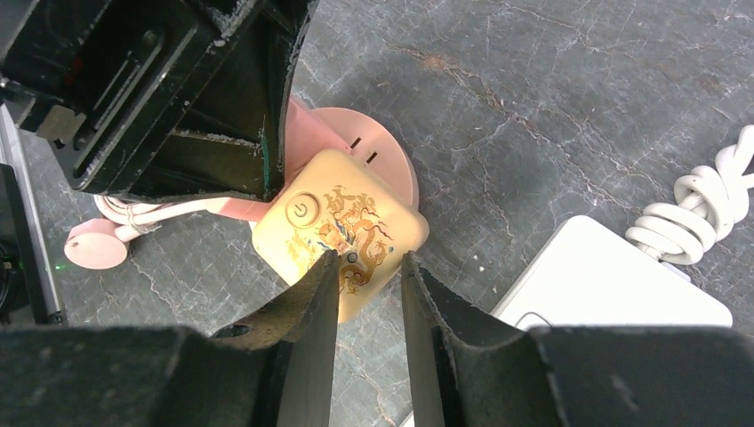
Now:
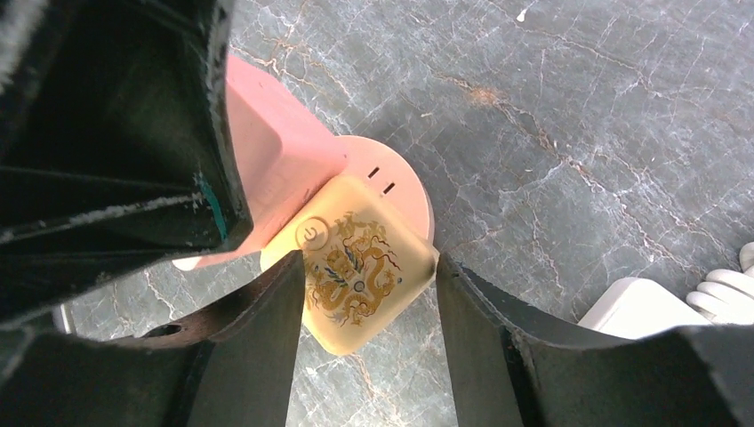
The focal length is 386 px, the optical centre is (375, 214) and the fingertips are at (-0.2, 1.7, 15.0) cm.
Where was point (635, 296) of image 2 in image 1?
[571, 231]
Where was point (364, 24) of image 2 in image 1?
[324, 5]
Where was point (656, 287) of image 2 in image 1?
[596, 226]
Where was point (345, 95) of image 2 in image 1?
[308, 72]
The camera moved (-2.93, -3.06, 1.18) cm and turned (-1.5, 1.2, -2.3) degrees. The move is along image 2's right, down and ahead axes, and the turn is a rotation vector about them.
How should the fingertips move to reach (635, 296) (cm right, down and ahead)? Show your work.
Match in image 1: (571, 231)
Lens distortion: small
With the camera's turn undone = (571, 231) rotated by (1.5, -1.2, 2.3) degrees = (560, 228)
Parallax in x = 560 - 635 = -75 px
Pixels from centre = 560 - 375 = 185 px
Depth = (focal length × move right - pixels from centre × move ahead) / parallax = (386 × (-2.93) - 185 × 1.18) / (-75) = (-1130.98 - 218.3) / (-75) = -1349.28 / (-75) = 18.0 cm
Right of the camera ≈ 12.3 cm
Down from the camera ≈ 3.9 cm
From the fingertips = (right, down, depth) - fingertips = (12.3, 3.9, 18.0) - (-0.2, 1.7, 15.0) = (12.5, 2.2, 3.0) cm
If I closed now, would that point be between the fingertips? no
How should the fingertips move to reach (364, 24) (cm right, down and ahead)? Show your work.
Match in image 1: (324, 5)
Lens distortion: small
With the camera's turn undone = (324, 5) rotated by (1.5, -1.2, 2.3) degrees = (324, -11)
Parallax in x = 324 - 364 = -40 px
Pixels from centre = 324 - 375 = -51 px
Depth = (focal length × move right - pixels from centre × move ahead) / parallax = (386 × (-2.93) - (-51) × 1.18) / (-40) = (-1130.98 - (-60.18)) / (-40) = -1070.8 / (-40) = 26.8 cm
Right of the camera = (x - centre x) × depth / focal length = (364 - 375) × 26.8 / 386 = -0.8 cm
Down from the camera = (y - centre y) × depth / focal length = (24 - 214) × 26.8 / 386 = -13.2 cm
From the fingertips = (right, down, depth) - fingertips = (-0.8, -13.2, 26.8) - (-0.2, 1.7, 15.0) = (-0.6, -14.9, 11.8) cm
If I closed now, would that point be between the fingertips? no
